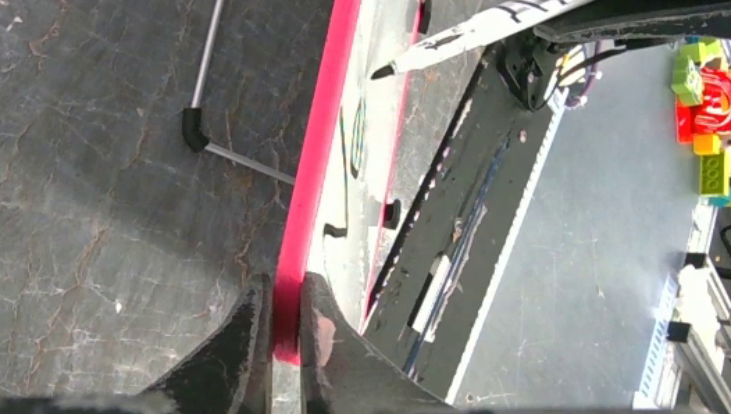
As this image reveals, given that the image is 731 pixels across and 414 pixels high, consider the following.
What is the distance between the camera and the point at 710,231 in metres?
0.986

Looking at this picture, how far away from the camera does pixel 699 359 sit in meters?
0.875

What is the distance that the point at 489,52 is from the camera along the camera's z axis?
566 mm

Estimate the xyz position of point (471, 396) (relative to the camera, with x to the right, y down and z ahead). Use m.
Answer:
(0.089, 0.163, 0.527)

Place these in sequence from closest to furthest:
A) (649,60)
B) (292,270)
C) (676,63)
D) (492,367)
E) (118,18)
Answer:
(292,270), (118,18), (492,367), (649,60), (676,63)

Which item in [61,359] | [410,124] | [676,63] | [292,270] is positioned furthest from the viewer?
[676,63]

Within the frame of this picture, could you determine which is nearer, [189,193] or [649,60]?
[189,193]

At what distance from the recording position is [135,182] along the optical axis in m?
0.313

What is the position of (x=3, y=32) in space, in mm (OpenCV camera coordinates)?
(-172, -83, 267)

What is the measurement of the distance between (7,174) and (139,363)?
120 millimetres

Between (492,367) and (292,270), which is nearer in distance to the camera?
(292,270)

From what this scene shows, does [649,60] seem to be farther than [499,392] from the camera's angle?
Yes

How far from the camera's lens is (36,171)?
27.6 centimetres

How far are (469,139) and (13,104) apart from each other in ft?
1.218

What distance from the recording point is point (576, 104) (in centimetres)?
67.7

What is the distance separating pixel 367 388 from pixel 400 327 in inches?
15.49

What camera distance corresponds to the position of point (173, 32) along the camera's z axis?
33.2 centimetres

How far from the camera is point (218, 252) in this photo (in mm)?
351

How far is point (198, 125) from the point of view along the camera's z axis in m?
0.340

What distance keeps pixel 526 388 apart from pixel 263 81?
0.396 metres

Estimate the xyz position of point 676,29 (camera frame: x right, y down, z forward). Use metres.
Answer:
(0.088, -0.051, 0.183)

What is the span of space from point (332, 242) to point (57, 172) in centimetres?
18.5

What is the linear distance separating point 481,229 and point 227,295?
0.267 meters
